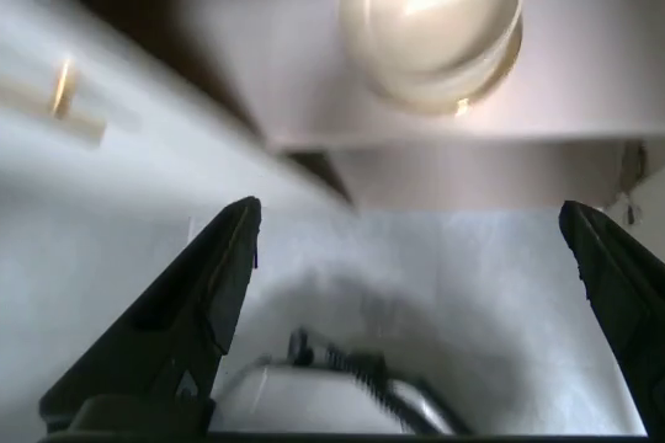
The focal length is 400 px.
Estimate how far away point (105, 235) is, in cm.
69.5
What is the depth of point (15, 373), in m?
0.58
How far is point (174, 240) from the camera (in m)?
0.83
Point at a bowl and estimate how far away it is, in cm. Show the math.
Pixel: (429, 42)
Endpoints: (351, 57), (516, 57)
Apparent size = 516 - 351 = 165 px
Actual size ≈ 13.5 cm
Depth = focal length × actual size / apparent size = 400 × 13.5 / 165 = 32.7 cm
